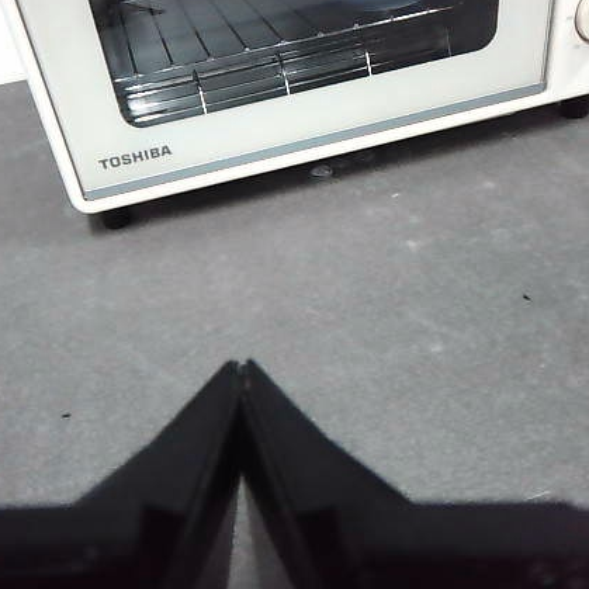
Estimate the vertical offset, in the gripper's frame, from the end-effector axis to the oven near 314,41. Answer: Shift 5.7 cm up.
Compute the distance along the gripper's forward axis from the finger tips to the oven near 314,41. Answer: Looks like 26.5 cm.
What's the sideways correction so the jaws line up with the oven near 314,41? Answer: Around 4.0 cm to the right.
